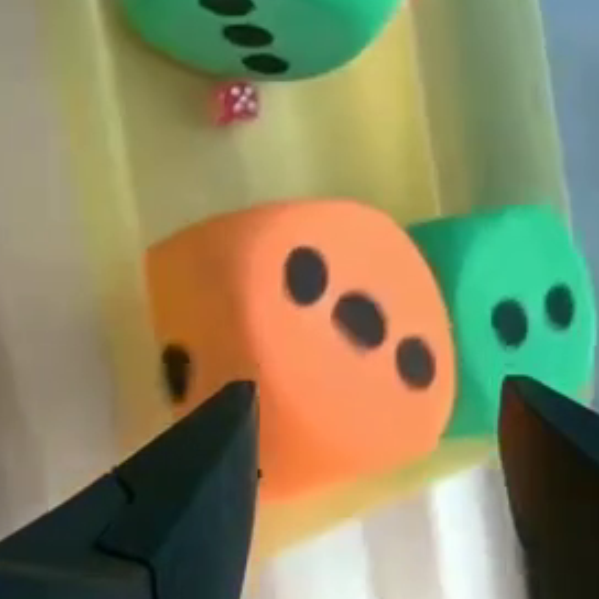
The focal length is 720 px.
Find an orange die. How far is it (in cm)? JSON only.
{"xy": [293, 289], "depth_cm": 19.4}
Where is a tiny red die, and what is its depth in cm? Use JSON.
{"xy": [234, 102], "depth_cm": 27.7}
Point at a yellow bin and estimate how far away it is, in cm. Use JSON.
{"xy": [415, 135], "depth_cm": 34.0}
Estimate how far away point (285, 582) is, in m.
0.289
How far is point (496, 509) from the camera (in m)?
0.359
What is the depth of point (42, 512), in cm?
23.8
